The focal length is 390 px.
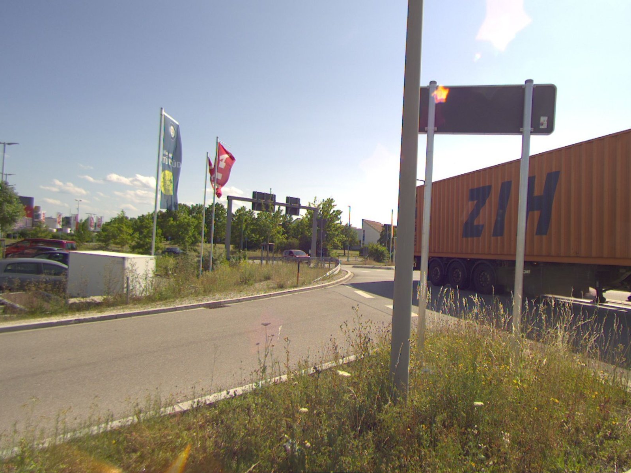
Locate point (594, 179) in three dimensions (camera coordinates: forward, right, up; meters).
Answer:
(8.63, 6.48, 1.26)

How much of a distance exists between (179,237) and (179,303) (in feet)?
73.9

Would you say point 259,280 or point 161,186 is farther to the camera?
point 161,186

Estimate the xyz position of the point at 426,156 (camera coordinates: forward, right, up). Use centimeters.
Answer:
(411, 120, 83)

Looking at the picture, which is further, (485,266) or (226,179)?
(226,179)

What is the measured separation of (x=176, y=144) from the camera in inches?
727

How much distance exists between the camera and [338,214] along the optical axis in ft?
218

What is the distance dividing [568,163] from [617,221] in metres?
1.87

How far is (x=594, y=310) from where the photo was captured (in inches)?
339

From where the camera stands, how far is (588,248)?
871 centimetres

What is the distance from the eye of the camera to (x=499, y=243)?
37.5ft

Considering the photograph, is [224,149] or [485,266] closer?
[485,266]

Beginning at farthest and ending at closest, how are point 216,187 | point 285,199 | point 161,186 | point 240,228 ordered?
point 240,228 > point 285,199 > point 216,187 > point 161,186

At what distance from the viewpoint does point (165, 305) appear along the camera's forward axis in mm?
8306

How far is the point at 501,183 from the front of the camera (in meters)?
11.3

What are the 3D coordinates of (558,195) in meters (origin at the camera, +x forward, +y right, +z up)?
(9.56, 6.21, 1.01)

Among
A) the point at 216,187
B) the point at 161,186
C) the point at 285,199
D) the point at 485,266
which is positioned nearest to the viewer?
the point at 485,266

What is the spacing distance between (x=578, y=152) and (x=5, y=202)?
2942 cm

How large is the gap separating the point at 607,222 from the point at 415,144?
7.74 m

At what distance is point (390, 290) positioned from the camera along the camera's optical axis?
11.7 meters

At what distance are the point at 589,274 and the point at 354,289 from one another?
6.31 m

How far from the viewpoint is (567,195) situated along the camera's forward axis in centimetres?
931

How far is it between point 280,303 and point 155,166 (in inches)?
434
